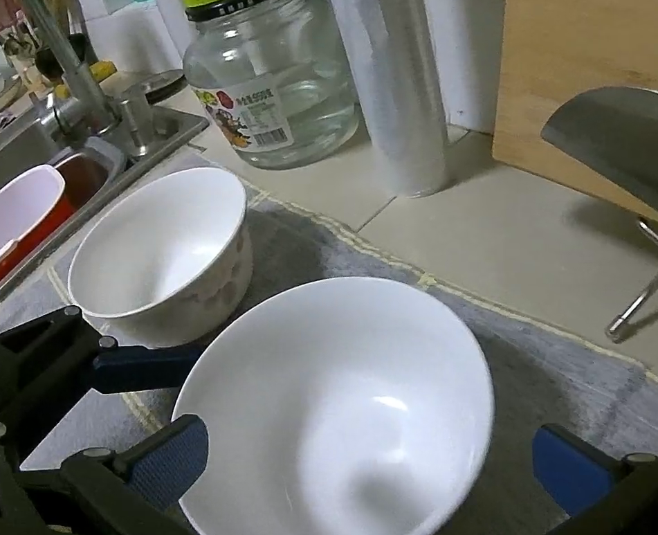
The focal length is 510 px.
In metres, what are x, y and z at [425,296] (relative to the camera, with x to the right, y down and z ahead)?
(0.034, 0.010, 0.179)

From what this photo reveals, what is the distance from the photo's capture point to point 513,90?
0.660ft

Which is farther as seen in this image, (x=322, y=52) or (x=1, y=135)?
(x=1, y=135)

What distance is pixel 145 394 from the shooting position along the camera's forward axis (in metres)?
0.257

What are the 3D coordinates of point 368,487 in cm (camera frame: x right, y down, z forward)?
(1.4, 8.3, 18.3)

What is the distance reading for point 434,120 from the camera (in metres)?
0.280

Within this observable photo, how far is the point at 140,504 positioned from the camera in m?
0.070

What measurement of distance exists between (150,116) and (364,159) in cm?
25.2

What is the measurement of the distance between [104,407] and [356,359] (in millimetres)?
152

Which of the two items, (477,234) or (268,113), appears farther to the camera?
(268,113)

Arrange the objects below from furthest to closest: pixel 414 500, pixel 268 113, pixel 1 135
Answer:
1. pixel 1 135
2. pixel 268 113
3. pixel 414 500

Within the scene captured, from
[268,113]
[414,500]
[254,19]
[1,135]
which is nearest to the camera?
[414,500]

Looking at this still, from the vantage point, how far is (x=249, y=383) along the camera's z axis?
199 millimetres

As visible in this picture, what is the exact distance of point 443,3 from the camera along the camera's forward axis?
28.9cm

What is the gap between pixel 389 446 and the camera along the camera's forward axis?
193 millimetres

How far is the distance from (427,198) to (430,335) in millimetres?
147

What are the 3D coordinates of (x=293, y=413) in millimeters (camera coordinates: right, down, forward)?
(-15, 59, 205)

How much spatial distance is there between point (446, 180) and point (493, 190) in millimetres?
29

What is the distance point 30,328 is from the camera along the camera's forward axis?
191mm

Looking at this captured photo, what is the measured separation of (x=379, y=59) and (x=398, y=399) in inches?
6.70

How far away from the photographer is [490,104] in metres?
0.318

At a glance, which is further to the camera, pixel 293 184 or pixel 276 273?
pixel 293 184

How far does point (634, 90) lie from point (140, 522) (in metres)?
0.190
